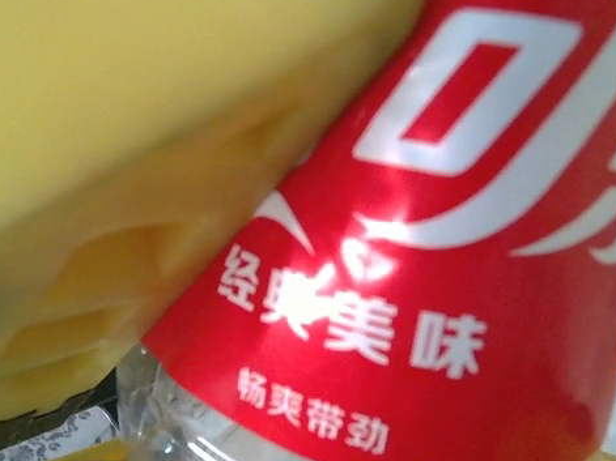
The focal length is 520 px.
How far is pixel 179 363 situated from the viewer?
63mm

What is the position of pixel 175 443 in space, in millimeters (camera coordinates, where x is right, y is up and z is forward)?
(-17, -28, 67)

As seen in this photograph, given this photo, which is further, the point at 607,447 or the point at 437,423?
the point at 607,447

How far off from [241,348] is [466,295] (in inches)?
1.02

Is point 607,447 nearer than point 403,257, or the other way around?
point 403,257

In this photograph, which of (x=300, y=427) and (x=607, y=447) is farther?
(x=607, y=447)

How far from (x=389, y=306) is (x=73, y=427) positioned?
784 mm

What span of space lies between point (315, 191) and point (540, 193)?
0.023 metres

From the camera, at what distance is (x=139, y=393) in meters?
0.072

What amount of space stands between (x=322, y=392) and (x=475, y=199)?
0.087ft

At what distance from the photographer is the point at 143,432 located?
0.233 feet

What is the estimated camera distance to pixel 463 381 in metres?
0.054

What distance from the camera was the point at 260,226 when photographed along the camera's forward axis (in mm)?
57

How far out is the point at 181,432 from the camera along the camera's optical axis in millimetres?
66

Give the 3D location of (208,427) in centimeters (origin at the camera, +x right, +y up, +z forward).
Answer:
(-1.2, -2.4, 6.3)

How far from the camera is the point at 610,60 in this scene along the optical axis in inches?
1.86

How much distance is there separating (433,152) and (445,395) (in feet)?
0.085

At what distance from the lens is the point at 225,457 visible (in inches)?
2.45

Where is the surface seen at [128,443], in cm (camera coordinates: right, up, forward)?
(-2.5, -3.0, 7.1)

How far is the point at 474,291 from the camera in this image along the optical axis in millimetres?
53
